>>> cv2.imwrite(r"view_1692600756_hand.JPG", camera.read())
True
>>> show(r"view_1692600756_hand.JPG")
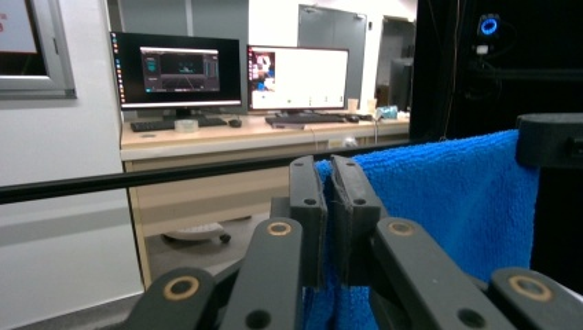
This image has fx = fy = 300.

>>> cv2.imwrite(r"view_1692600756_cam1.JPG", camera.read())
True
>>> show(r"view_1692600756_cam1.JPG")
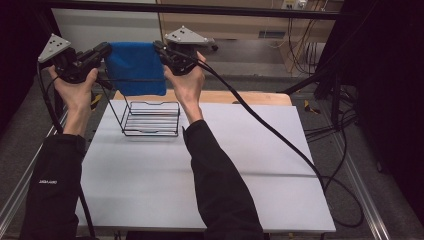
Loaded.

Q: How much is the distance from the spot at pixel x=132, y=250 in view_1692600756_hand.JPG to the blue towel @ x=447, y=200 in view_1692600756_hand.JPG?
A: 1.35m
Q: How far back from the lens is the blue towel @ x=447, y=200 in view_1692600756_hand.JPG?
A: 0.15m
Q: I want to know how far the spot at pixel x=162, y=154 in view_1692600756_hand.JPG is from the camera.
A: 1.16m
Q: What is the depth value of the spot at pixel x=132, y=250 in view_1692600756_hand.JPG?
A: 1.22m
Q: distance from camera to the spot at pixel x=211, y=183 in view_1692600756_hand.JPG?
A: 1.35m
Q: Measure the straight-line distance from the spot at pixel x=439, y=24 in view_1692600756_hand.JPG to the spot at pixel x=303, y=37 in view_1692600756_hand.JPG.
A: 3.33m
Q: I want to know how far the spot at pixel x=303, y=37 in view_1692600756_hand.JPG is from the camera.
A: 4.33m
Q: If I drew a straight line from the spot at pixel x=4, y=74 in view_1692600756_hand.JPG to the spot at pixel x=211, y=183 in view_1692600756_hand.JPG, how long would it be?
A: 0.76m
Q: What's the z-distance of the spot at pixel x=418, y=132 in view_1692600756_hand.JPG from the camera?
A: 1.44m
